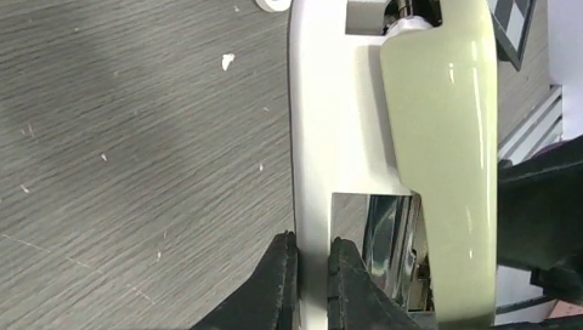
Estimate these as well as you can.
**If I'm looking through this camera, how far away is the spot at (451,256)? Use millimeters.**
approx. 122 millimeters

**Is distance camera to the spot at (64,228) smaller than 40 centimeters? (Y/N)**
Y

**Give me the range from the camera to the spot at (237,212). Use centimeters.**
approx. 29.2 centimeters

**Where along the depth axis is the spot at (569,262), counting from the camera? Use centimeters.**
approx. 19.0 centimeters

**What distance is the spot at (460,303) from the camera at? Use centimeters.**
approx. 13.1 centimeters

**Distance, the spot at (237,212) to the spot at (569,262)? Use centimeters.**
approx. 16.9 centimeters

